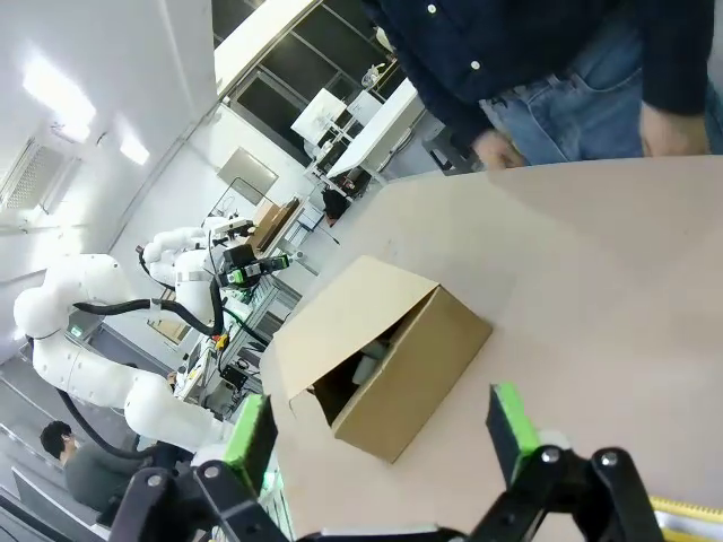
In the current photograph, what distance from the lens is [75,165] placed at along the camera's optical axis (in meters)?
2.69

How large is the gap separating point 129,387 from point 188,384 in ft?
5.07

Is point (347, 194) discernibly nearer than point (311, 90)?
Yes

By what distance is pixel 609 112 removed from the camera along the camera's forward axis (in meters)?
0.44

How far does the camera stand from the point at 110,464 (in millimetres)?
1806

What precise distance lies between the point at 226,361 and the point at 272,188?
158.47 inches

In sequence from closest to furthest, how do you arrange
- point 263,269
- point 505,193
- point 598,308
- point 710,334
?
point 710,334 → point 598,308 → point 505,193 → point 263,269

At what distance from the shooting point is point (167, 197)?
529.1cm

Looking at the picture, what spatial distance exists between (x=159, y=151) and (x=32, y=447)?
3816 mm

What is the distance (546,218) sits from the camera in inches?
17.60

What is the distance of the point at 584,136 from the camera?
507 mm

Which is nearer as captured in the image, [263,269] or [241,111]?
[263,269]

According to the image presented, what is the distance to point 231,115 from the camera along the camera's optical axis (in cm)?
540.7

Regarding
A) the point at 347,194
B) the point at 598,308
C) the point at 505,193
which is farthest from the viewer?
the point at 347,194

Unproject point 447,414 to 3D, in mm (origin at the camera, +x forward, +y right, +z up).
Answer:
(391, 87, -136)

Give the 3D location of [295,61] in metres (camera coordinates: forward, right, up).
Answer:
(5.542, -1.008, 3.327)

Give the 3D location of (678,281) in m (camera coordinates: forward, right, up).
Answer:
(0.254, 0.249, -0.001)

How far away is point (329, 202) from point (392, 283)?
4606 mm

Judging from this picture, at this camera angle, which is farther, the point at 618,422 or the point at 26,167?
the point at 26,167

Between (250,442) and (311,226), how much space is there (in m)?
5.45

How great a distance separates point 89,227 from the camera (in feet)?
12.96

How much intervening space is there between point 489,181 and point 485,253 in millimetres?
172

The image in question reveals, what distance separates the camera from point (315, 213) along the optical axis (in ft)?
17.98
